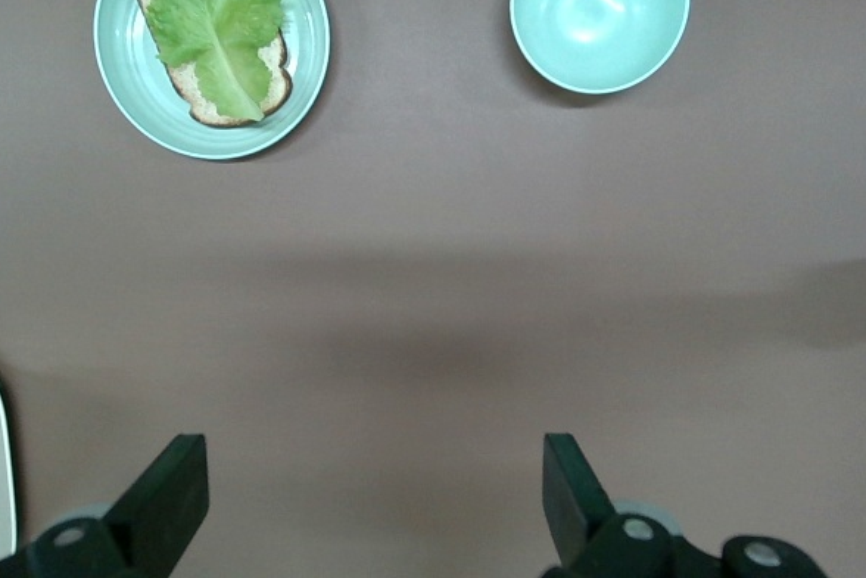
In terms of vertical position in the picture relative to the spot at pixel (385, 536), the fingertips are further up.
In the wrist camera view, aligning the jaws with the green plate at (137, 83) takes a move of 228 millimetres left and 160 millimetres up.
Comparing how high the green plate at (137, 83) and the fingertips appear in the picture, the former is higher.
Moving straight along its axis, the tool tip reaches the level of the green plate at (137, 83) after 341 millimetres.
